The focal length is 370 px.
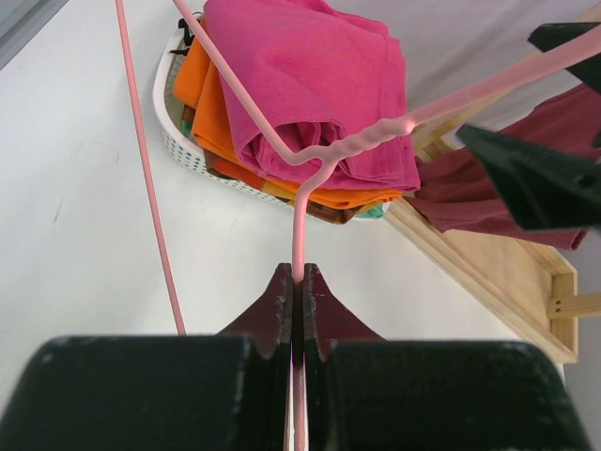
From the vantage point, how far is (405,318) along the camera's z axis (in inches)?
23.36

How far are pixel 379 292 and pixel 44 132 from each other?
0.496 metres

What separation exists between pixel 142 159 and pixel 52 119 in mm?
103

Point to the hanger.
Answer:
(361,141)

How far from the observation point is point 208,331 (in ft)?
1.409

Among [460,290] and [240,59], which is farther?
[460,290]

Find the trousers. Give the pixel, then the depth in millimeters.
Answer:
[310, 76], 369 millimeters

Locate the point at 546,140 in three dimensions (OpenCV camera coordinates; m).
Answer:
(0.381, -0.138, 0.571)

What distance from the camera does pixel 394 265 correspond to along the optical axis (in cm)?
62.1

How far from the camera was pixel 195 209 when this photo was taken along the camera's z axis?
0.470 metres

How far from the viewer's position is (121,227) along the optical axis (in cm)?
41.8

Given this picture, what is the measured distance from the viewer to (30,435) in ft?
0.097

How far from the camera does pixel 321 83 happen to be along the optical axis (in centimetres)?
38.0

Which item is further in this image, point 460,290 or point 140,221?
point 460,290

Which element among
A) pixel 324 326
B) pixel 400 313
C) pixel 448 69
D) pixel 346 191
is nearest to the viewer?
pixel 324 326

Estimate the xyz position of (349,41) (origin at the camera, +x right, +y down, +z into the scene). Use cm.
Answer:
(5.4, -21.9, 42.8)

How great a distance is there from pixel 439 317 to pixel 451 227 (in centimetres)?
16.0

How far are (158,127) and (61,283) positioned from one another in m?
0.226

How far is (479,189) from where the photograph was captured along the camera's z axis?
60.5 cm
